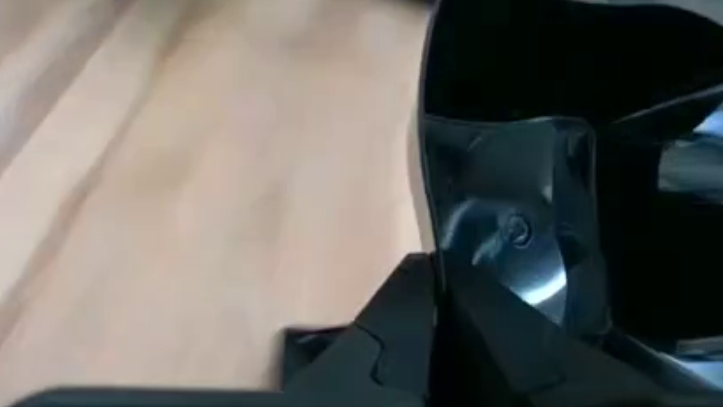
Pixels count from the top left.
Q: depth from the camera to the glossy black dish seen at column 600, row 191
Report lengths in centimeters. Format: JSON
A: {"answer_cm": 14.0}
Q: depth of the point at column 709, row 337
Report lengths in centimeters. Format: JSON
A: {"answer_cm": 13.4}
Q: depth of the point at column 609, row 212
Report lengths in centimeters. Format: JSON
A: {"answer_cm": 13.9}
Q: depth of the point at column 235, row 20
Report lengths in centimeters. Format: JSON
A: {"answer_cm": 50.4}
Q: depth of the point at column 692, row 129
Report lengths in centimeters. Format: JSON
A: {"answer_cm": 14.2}
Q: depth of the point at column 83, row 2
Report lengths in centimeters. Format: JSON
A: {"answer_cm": 45.3}
